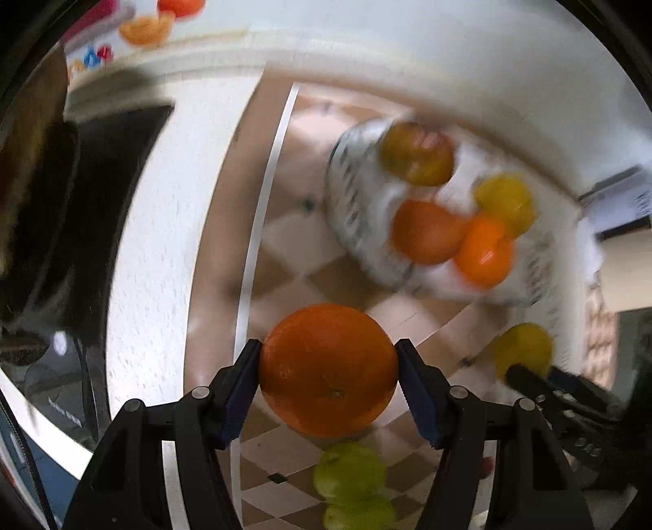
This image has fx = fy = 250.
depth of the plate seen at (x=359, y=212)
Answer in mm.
About 194 millimetres
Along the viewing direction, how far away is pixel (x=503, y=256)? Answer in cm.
About 16.6 centimetres
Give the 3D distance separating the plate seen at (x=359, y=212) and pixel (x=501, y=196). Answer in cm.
About 13.5 centimetres
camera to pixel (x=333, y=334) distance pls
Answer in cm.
About 9.5 centimetres
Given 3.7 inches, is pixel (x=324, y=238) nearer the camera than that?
No
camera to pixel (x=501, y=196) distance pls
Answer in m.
About 0.179 metres
